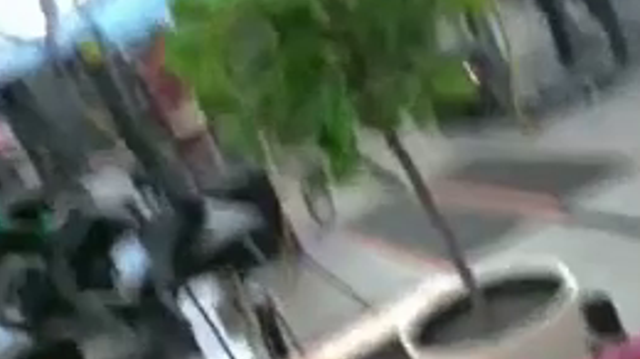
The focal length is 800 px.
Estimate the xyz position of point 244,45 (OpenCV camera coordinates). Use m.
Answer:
(-0.048, -0.081, 0.501)

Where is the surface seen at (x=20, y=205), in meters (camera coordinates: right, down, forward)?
(-0.284, 0.024, 0.732)

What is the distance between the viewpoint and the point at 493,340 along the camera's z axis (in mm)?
569

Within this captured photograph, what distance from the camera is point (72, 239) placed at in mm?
727

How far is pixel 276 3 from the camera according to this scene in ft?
1.611

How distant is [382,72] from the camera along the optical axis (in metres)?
0.510

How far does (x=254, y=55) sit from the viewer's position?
0.503 metres

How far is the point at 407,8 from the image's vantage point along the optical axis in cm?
50.4

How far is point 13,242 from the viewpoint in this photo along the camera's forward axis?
683mm

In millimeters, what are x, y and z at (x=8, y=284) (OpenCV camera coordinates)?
(-265, 88, 648)

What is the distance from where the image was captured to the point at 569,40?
15.790 feet

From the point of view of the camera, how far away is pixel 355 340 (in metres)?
1.022
